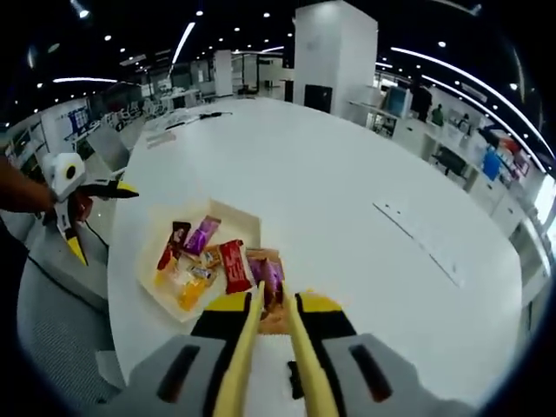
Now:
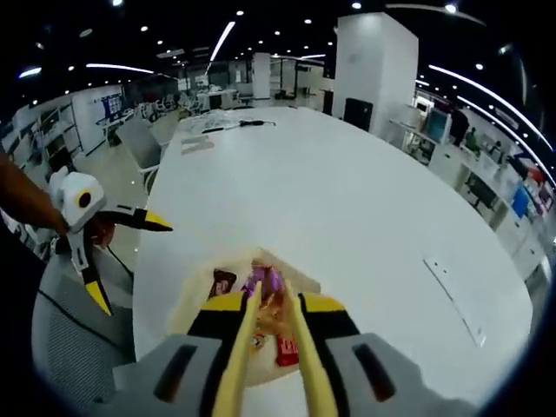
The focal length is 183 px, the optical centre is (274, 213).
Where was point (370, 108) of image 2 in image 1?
[329, 92]
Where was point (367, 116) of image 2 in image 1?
[327, 100]
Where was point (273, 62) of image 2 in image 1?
[234, 58]
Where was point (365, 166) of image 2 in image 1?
[315, 137]
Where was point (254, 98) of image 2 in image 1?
[217, 96]
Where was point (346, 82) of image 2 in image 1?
[304, 69]
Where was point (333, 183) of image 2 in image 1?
[282, 152]
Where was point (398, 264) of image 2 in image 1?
[347, 208]
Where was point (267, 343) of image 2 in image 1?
[220, 280]
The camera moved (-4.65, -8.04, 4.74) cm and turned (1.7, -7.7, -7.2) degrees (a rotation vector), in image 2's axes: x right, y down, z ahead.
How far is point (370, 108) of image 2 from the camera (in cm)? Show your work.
Same point in image 1: (329, 92)
Lens distortion: too large to triangulate
Estimated depth ≈ 201.1 cm
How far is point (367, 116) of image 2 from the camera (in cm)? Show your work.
Same point in image 1: (327, 100)
Lens distortion: too large to triangulate
Estimated depth ≈ 208.9 cm
